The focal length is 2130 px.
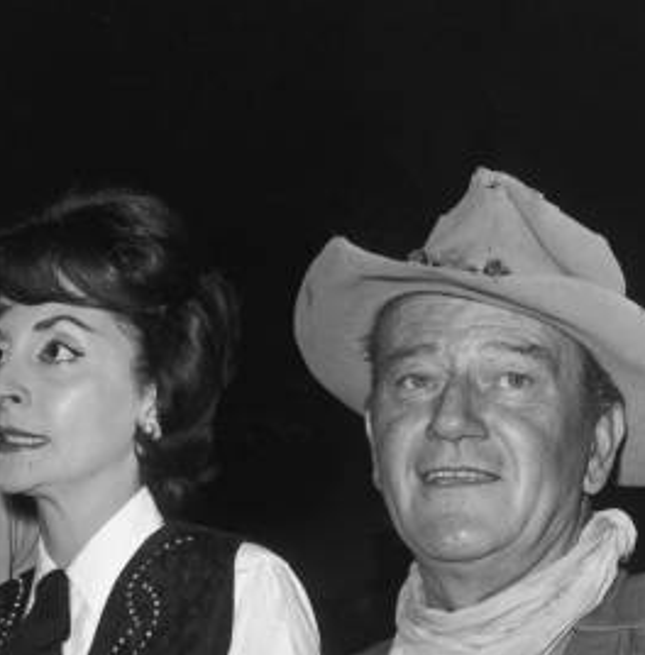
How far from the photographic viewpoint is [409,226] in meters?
2.84

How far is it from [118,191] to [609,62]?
0.84 metres

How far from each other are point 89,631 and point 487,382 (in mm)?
474

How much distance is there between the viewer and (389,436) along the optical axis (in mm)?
2083

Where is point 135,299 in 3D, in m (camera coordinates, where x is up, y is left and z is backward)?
(0.03, 0.19, -2.22)

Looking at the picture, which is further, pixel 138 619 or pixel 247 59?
pixel 247 59

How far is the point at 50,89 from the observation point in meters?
2.87

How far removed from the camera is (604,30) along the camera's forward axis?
286 cm

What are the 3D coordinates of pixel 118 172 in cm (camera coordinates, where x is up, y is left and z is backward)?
(21, 28, -290)

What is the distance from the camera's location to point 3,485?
2182 millimetres

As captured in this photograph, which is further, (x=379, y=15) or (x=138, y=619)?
(x=379, y=15)

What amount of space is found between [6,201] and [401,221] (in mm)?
523

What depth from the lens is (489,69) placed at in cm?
284

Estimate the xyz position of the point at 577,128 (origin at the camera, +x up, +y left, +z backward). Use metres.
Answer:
(0.26, -0.34, -2.88)

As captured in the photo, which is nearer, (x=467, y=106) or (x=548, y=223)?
(x=548, y=223)

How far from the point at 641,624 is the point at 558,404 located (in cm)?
26

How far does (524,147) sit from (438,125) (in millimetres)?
121

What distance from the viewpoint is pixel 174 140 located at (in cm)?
289

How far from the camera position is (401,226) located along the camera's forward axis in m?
2.83

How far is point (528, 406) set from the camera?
6.79ft

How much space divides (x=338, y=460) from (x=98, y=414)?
55cm
